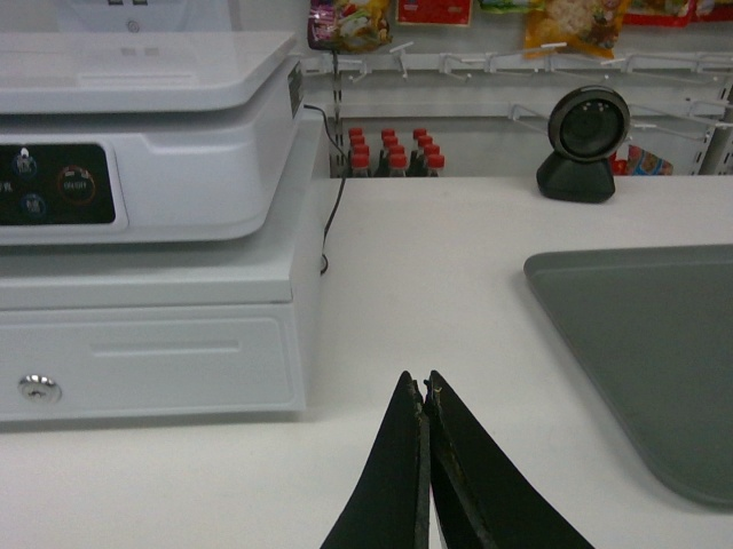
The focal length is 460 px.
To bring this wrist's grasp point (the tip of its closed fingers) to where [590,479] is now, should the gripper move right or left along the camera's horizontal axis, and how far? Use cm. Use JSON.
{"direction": "right", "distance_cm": 11.2}

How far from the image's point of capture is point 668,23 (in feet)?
3.159

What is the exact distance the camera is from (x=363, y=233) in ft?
1.704

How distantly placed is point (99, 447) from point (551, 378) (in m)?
0.294

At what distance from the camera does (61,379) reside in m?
0.254

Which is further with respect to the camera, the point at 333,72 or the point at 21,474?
the point at 333,72

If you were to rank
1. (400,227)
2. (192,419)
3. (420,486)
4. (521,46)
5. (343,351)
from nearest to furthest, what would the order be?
(420,486) < (192,419) < (343,351) < (400,227) < (521,46)

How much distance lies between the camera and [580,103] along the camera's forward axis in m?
0.563

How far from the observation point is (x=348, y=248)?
0.489 metres

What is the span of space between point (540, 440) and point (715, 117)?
1191 mm

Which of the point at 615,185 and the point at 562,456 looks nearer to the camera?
the point at 562,456

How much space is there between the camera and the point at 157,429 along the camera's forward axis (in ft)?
0.925

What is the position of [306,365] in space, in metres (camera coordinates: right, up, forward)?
(-0.042, -0.051, 0.283)

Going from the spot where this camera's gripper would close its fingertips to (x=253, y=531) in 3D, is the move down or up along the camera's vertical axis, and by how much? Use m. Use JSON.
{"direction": "down", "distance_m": 0.104}

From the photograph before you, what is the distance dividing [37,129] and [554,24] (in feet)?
3.347

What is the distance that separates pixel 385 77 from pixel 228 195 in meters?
0.928

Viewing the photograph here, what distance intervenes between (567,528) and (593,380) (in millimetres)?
283

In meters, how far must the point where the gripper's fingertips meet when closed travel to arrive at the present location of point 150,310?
0.183

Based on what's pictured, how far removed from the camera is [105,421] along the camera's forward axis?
287mm

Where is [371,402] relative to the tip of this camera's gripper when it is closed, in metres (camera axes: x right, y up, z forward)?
(-0.011, -0.057, 0.205)

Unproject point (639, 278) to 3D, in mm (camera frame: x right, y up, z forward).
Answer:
(247, 3, 427)

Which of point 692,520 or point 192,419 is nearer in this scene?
point 692,520

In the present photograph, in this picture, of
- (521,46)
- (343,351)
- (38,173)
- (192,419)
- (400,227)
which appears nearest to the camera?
(38,173)

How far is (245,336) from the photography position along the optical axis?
0.813ft

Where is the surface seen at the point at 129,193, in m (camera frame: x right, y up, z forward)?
(-0.113, 0.041, 0.212)

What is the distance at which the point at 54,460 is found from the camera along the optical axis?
262mm
